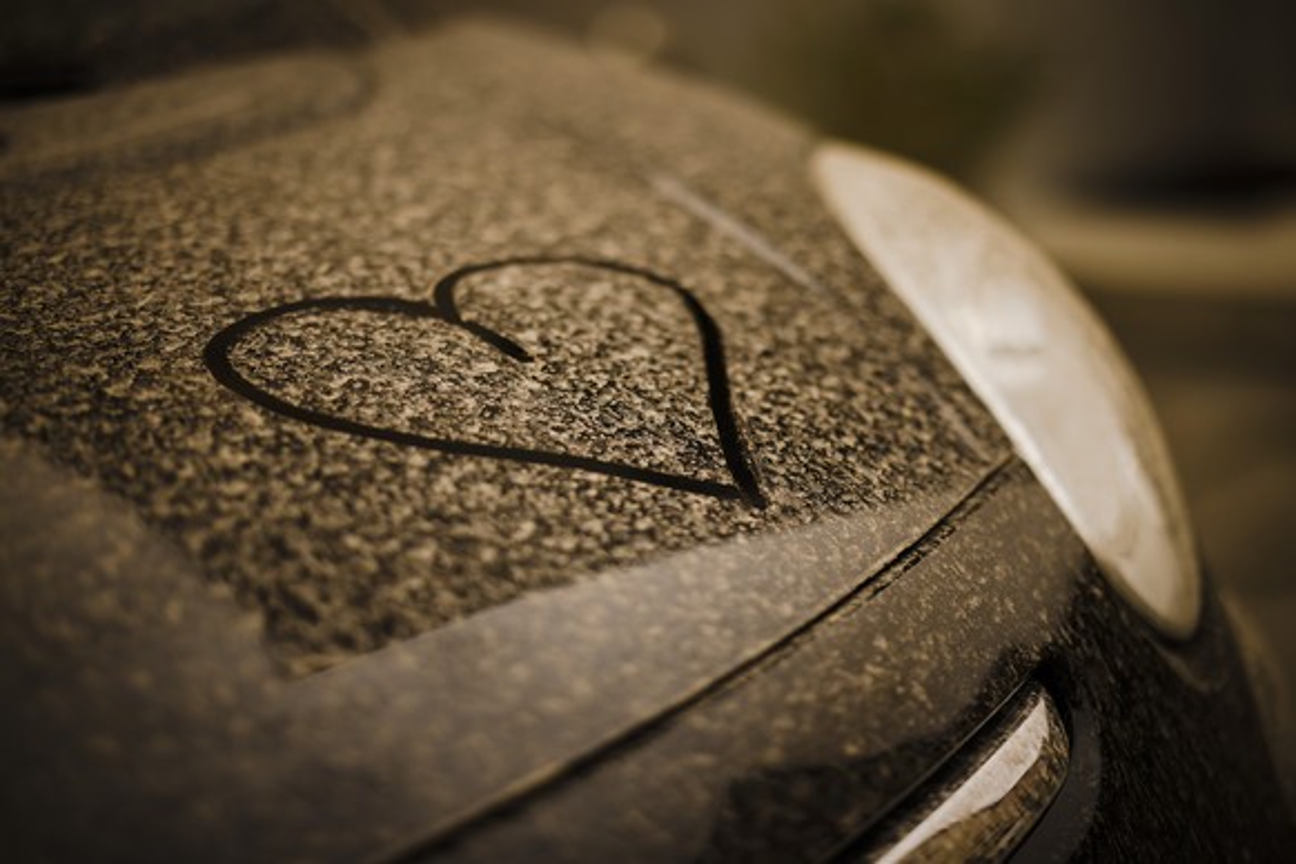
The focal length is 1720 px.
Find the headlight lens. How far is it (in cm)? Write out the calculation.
Position in the image: (1029, 368)
Opposite edges: (847, 145), (1199, 613)
Size in pixels = √((1199 − 847)² + (613 − 145)²) = 586 px
True size ≈ 44.3 cm
Depth = focal length × true size / size in pixels = 1720 × 44.3 / 586 = 130.0 cm
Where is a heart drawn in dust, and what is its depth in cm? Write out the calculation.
Position in the image: (515, 355)
Opposite edges: (212, 337), (733, 417)
Size in pixels = √((733 − 212)² + (417 − 337)²) = 527 px
True size ≈ 33.1 cm
Depth = focal length × true size / size in pixels = 1720 × 33.1 / 527 = 108.0 cm
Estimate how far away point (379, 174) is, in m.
1.31
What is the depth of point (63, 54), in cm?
149.8
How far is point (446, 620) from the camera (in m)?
0.94
